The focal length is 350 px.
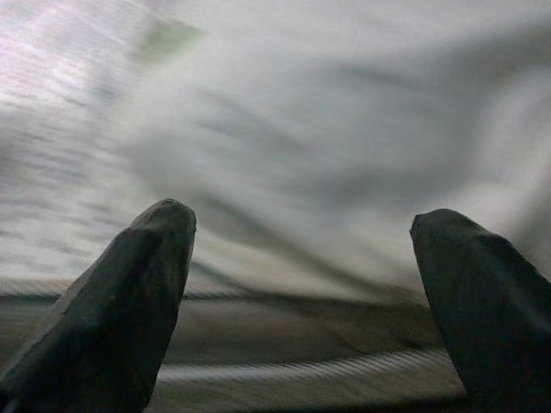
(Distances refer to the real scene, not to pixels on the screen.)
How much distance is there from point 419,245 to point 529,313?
0.040 m

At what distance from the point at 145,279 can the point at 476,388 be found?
7.0 cm

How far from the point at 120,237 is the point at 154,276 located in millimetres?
11

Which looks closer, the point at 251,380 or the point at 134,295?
the point at 134,295

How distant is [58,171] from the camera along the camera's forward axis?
30.9cm

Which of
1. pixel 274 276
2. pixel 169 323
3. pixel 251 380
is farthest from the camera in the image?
pixel 251 380

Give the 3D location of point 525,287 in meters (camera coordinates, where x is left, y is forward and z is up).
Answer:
(-0.045, 0.062, -0.015)

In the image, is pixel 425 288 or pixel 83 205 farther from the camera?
pixel 83 205

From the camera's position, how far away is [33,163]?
0.310m

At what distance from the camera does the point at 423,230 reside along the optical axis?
0.096 metres

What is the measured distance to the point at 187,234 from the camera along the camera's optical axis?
94 millimetres

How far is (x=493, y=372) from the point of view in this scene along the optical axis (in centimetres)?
6.7

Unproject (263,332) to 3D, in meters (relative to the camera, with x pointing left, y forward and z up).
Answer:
(0.008, 0.257, -0.094)

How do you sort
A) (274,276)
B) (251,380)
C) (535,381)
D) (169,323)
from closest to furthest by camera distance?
(535,381)
(169,323)
(274,276)
(251,380)

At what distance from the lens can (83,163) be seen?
313 millimetres

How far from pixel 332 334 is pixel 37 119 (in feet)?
1.057

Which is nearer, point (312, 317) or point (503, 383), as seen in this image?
point (503, 383)

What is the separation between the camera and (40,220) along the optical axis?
276 millimetres

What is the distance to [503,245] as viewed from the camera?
7.2 cm

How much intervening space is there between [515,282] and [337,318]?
0.630 ft

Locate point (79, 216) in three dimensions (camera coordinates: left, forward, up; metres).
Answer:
(0.157, 0.283, -0.010)

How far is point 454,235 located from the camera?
0.081 metres
